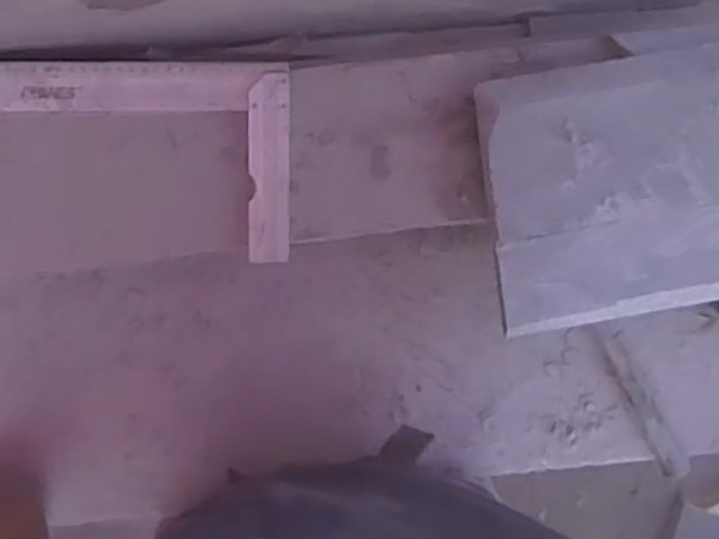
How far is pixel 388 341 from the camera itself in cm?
76.8

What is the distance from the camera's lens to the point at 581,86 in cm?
64.6

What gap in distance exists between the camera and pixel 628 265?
671 mm

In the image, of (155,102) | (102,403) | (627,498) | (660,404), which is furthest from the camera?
(627,498)

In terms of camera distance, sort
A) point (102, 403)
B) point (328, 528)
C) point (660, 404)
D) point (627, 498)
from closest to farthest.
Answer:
point (328, 528) → point (102, 403) → point (660, 404) → point (627, 498)

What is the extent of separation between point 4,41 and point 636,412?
26.56 inches

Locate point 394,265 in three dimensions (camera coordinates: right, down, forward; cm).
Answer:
(3.3, -0.4, 75.8)

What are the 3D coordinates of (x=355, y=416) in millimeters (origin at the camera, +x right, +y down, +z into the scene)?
(-6, 147, 768)

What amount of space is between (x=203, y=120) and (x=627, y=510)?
4.632 ft

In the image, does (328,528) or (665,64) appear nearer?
(328,528)

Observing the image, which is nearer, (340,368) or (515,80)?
(515,80)

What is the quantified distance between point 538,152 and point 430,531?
36.1cm

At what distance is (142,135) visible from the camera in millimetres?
619

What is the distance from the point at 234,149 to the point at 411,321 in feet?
0.841

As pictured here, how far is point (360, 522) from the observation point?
1.300 ft

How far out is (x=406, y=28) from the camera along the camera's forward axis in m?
0.646

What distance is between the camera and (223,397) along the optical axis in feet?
2.448

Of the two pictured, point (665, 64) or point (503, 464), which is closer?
point (665, 64)

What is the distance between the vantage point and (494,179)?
2.092 feet

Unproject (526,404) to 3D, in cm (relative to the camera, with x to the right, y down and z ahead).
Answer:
(16.6, 13.5, 79.1)

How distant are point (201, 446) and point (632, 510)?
1.226 meters

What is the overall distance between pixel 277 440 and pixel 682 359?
0.416 metres

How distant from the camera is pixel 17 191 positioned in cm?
62.2
